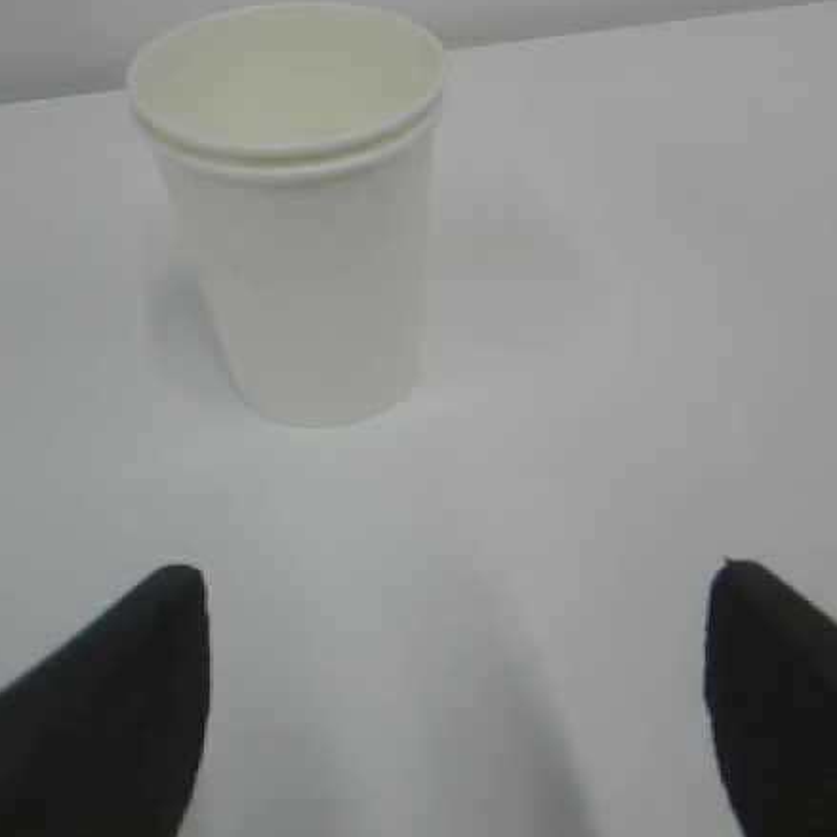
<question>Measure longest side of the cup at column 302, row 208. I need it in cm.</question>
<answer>~10.1 centimeters</answer>
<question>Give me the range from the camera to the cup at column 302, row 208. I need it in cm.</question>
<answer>~19.3 centimeters</answer>
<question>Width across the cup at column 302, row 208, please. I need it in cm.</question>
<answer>~5.8 centimeters</answer>
